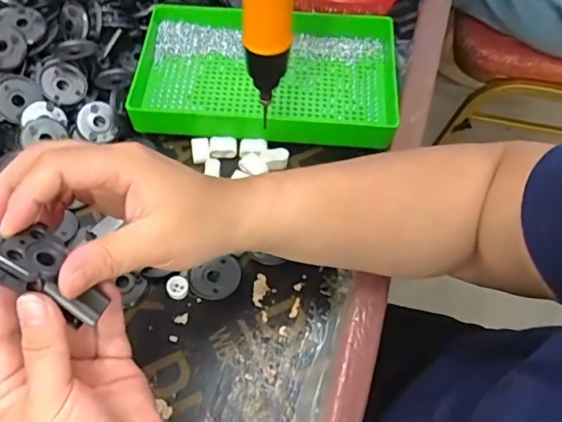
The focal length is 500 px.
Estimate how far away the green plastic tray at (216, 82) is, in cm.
49.2
